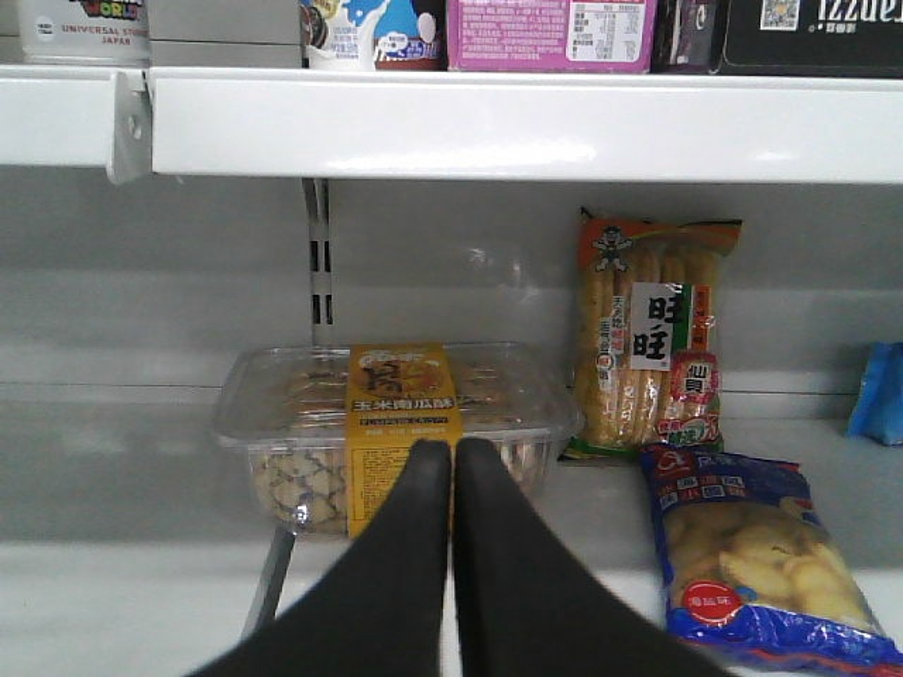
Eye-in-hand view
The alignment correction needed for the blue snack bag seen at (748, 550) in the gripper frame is eighteen centimetres to the right and twenty-one centimetres down.
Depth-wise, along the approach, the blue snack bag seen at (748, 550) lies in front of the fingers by twenty-four centimetres.
